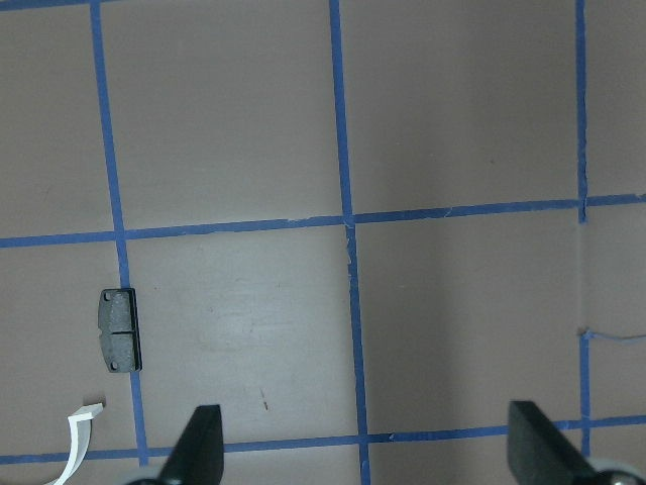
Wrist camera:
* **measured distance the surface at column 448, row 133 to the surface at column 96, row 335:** 42.7 cm
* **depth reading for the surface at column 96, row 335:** 50.0 cm
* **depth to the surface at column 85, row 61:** 47.3 cm
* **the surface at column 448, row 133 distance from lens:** 47.8 cm
